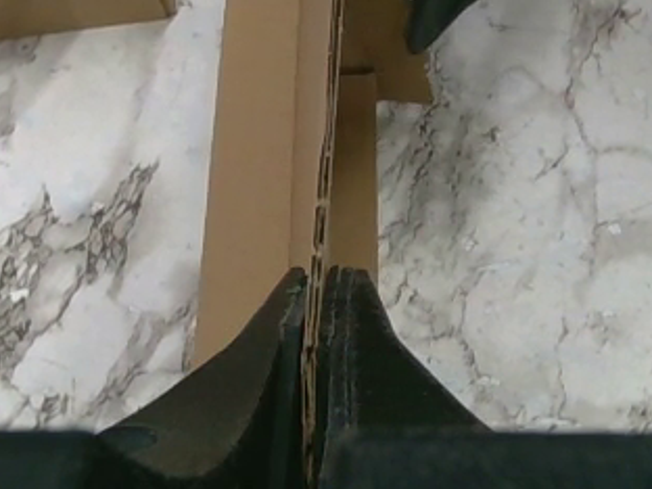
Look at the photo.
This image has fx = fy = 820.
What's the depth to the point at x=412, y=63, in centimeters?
39.8

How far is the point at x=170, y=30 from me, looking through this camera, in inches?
17.9

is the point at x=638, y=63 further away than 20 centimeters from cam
yep

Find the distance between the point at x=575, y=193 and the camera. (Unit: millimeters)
406

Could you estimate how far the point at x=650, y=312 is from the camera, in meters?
0.381

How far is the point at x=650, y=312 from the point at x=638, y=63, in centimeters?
14.2

